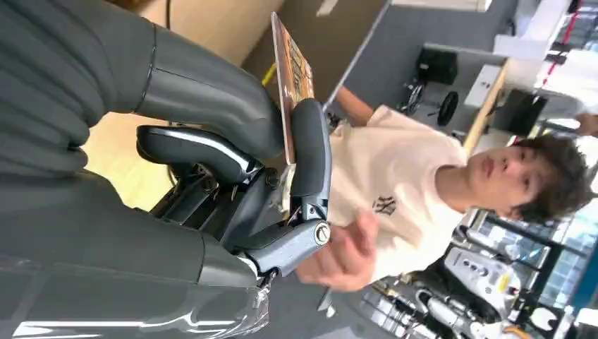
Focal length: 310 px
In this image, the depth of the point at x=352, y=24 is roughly 360 mm.
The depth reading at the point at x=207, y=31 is 442 mm.
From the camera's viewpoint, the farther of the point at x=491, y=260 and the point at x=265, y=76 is the point at x=491, y=260.
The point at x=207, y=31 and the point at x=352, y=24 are 215 mm apart.
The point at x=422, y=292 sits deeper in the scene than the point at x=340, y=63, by 1418 mm.
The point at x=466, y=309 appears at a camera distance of 1650 mm.
